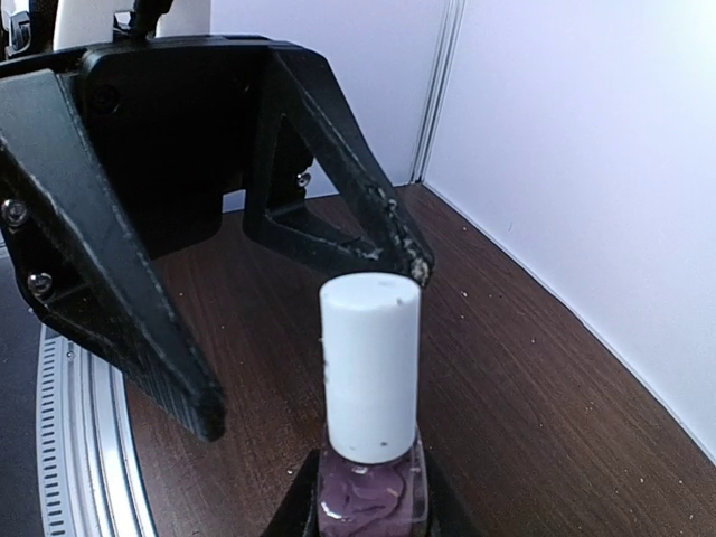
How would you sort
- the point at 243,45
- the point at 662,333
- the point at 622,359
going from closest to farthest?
the point at 243,45
the point at 662,333
the point at 622,359

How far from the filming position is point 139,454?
327 mm

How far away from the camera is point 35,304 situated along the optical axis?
0.243 feet

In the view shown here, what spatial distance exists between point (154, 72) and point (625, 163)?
65.7cm

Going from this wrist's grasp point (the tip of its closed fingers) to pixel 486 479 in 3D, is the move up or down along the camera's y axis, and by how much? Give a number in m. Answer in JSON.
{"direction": "down", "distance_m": 0.188}

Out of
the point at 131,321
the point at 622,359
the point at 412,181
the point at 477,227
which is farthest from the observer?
the point at 412,181

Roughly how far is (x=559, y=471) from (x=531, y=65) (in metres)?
0.685

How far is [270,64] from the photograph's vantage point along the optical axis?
0.323 ft

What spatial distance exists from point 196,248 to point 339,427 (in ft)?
2.031

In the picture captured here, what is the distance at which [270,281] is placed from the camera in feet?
1.891

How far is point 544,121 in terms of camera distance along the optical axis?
0.624m

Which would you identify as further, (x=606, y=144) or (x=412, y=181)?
(x=412, y=181)

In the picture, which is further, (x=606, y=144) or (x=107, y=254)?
(x=606, y=144)

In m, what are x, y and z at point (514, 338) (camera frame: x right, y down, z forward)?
(0.235, 0.113, 0.553)

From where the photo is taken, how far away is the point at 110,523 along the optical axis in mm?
258

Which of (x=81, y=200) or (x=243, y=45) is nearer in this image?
(x=81, y=200)

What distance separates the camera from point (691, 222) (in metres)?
0.423

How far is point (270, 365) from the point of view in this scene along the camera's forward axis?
17.96 inches

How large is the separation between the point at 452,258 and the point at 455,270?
0.033 metres

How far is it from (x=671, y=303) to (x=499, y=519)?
1.427ft

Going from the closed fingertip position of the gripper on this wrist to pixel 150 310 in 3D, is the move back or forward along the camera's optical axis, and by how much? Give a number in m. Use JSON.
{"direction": "back", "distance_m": 0.045}

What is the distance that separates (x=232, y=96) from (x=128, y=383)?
43.0cm

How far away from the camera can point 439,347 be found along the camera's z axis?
52.2cm

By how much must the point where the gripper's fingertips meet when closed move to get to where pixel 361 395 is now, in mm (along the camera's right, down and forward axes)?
(-2, -34, -36)

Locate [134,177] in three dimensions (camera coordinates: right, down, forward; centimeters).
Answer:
(-6.6, -2.6, 9.4)

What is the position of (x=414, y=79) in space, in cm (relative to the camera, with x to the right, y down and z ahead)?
(11.9, -43.2, 80.7)

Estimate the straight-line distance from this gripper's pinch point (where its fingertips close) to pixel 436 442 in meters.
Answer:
0.356
